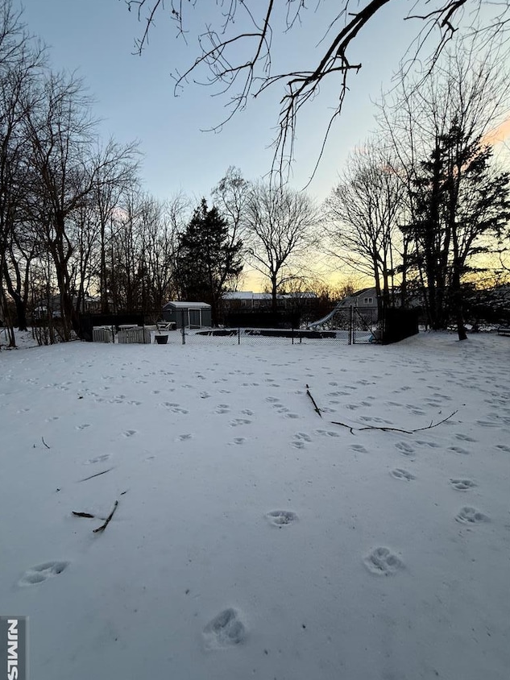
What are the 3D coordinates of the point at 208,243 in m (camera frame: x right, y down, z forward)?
(-4.72, -9.65, 29.49)

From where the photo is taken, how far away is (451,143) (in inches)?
443

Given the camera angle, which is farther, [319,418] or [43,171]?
[43,171]

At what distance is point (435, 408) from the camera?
4.02 m

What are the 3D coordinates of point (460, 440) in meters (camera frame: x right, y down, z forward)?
(2.16, 1.06, 3.10)

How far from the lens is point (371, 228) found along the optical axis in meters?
20.4

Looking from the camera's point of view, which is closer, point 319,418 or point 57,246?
point 319,418

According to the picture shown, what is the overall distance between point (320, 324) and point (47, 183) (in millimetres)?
15586

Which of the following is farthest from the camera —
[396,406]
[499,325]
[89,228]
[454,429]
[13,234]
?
[89,228]

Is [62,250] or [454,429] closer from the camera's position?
[454,429]

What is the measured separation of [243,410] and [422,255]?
38.9 ft

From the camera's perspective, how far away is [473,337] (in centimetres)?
1154

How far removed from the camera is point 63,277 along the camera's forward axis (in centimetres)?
1369

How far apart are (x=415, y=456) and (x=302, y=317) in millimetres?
22050

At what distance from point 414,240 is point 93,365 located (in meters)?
13.7

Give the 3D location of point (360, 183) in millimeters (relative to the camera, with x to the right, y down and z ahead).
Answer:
(6976, -10383, 19521)

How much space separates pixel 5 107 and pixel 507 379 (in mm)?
16966

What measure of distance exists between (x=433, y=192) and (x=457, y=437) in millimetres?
11165

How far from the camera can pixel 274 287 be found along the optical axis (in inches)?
1067

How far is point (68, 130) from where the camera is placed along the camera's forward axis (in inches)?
498

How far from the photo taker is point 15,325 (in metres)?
29.3

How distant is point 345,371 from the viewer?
6.20 m

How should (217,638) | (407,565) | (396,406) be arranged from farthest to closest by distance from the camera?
(396,406) → (407,565) → (217,638)
